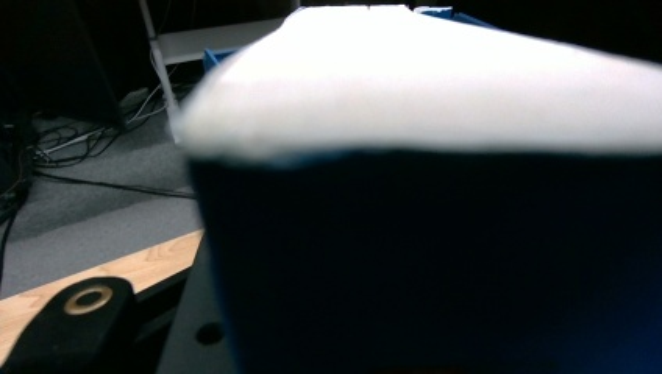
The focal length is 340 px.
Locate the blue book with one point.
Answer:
[437,234]

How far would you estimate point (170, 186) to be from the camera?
1.448 meters

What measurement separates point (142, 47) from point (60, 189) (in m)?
0.855

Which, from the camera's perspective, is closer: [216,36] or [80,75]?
[80,75]

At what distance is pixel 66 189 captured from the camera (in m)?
1.395

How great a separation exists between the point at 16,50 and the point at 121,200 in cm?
79.6

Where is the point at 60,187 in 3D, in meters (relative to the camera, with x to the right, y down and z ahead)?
(-1.127, 0.002, 1.397)

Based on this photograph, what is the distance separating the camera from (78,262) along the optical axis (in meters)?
1.137

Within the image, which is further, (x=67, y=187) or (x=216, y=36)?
(x=216, y=36)

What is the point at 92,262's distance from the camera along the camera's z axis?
3.745 feet

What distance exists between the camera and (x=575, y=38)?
105.1 cm

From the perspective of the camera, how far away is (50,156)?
1539 millimetres

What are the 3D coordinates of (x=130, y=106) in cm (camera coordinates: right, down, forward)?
(-112.3, -45.2, 188.4)

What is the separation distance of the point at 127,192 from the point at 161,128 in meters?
0.480

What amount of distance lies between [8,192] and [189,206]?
660mm

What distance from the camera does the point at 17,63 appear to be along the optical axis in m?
1.478

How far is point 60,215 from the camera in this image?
4.226 feet

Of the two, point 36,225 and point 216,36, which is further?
point 216,36
